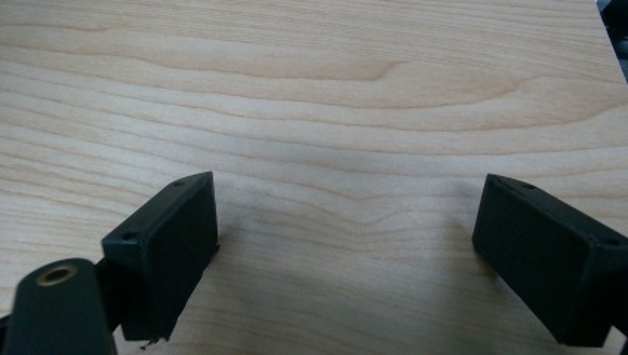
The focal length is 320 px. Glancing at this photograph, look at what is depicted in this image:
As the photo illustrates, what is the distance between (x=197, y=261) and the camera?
7.9cm

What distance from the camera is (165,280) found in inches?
2.55

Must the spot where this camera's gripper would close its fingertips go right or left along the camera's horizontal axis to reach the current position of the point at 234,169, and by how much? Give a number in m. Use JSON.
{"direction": "left", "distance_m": 0.037}

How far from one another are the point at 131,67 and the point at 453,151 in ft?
0.448

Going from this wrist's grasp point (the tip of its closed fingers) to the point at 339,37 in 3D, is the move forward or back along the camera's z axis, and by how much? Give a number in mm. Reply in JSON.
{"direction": "forward", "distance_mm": 32}

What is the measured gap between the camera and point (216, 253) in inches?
3.98

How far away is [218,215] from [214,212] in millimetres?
21

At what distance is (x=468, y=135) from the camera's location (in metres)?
0.120

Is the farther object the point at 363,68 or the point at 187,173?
the point at 363,68

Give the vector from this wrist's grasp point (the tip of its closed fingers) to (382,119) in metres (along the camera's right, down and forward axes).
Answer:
(0.018, -0.029, 0.011)

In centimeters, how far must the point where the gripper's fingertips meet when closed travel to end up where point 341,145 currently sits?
1.9

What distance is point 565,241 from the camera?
63 millimetres

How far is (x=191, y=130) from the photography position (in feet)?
0.400

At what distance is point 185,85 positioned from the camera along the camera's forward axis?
0.434 feet

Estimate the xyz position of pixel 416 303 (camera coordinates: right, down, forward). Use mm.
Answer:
(30, 37, 94)

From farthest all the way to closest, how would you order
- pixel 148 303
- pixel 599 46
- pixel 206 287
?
pixel 599 46 > pixel 206 287 > pixel 148 303

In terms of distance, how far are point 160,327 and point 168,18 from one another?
0.469 feet

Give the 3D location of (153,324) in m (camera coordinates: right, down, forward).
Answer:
(-0.031, 0.029, 0.062)

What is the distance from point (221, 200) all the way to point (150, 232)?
49 millimetres

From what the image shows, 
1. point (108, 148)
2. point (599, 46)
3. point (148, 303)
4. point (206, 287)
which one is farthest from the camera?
point (599, 46)

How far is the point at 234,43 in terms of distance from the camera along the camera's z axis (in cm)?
14.3

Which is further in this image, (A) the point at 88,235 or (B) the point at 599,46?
(B) the point at 599,46

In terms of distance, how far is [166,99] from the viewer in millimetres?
129

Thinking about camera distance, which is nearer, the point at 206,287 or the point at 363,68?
the point at 206,287

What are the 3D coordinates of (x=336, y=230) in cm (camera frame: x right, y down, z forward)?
(0.8, 1.7, 10.4)

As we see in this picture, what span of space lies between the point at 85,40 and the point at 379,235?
0.509ft
